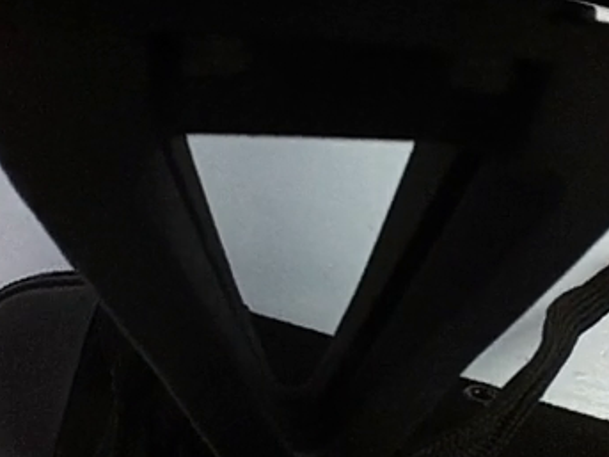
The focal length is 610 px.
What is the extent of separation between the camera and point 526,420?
0.118m

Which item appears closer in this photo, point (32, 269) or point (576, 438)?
point (576, 438)

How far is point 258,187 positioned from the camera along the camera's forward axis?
0.206m

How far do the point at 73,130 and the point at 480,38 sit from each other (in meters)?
0.030

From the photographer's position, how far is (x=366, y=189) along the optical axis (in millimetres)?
196

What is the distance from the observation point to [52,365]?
0.490 ft

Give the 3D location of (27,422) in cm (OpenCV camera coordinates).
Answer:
(-7.5, 5.2, 14.7)

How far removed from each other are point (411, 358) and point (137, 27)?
4.8 centimetres

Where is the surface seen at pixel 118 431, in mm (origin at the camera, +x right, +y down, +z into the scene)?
(-44, 47, 133)

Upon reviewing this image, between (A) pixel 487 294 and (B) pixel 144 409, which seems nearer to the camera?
(A) pixel 487 294

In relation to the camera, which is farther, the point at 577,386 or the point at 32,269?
the point at 32,269

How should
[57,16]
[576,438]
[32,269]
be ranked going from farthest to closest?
1. [32,269]
2. [576,438]
3. [57,16]

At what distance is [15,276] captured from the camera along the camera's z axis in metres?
0.216

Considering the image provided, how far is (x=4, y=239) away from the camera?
224 millimetres

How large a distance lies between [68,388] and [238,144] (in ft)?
0.349

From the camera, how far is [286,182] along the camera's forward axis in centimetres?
20.4

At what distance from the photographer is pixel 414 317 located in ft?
0.219

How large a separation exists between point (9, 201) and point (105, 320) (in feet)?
0.373

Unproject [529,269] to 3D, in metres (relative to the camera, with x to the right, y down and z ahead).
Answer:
(0.023, 0.004, 0.058)

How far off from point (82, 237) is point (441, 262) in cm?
3.6

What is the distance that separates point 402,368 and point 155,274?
32mm

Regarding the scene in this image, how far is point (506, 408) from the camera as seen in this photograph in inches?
4.68

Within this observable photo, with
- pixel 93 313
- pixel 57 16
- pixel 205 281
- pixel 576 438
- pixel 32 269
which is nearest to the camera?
pixel 57 16
